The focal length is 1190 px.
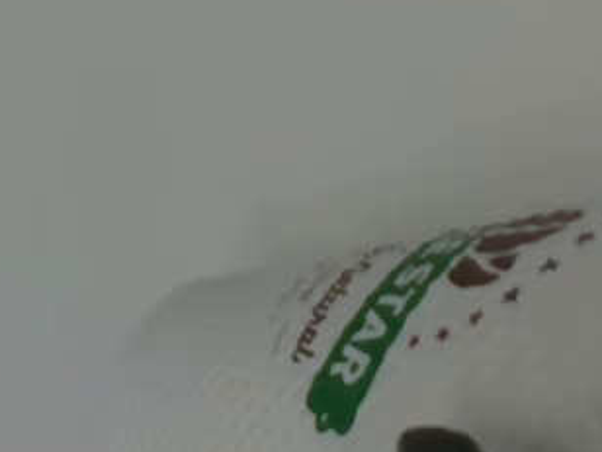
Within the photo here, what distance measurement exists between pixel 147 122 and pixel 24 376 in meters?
0.084

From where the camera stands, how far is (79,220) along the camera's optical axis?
0.338m

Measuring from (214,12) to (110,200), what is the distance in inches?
2.35

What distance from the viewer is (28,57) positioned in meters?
0.356

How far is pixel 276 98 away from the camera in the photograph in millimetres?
303

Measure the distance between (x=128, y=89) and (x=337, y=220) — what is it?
0.271 feet

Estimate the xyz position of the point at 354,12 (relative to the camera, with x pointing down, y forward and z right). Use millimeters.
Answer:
(-52, 292, 13)

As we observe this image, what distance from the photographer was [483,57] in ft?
0.886

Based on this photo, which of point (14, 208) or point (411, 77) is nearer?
point (411, 77)

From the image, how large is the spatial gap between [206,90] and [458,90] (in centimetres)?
7.5

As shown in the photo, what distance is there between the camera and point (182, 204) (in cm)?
31.7

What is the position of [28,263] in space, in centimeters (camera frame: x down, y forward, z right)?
(1.1, 34.9, -8.0)

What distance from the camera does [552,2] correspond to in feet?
0.859

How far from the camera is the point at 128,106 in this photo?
1.088 ft

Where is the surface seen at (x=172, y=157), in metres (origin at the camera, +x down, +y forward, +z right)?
(-0.019, 0.321, -0.034)

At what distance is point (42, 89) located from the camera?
35.1cm

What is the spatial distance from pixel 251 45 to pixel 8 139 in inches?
3.60

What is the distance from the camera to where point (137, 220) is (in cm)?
32.5

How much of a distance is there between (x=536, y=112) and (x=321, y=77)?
0.058m
